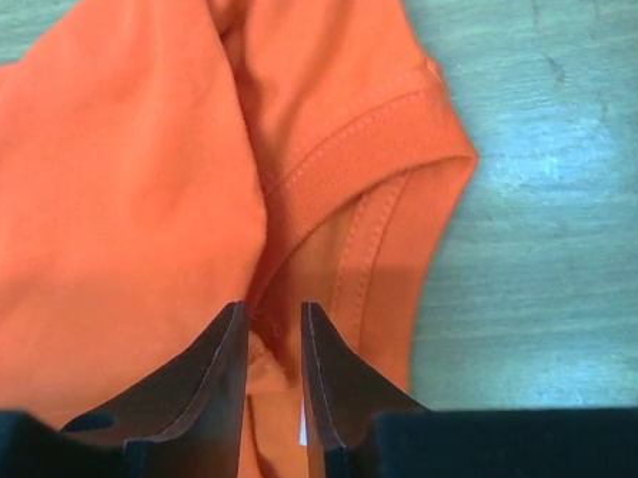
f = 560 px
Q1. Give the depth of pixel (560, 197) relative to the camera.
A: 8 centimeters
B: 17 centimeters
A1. B: 17 centimeters

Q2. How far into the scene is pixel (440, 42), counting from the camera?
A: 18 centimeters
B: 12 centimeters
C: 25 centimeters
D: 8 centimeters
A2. A: 18 centimeters

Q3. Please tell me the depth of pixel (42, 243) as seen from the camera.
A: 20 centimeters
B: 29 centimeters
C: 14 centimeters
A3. A: 20 centimeters

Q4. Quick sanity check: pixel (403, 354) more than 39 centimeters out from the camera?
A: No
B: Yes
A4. A: No

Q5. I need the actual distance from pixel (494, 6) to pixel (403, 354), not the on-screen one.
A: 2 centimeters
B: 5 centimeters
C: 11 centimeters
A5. C: 11 centimeters

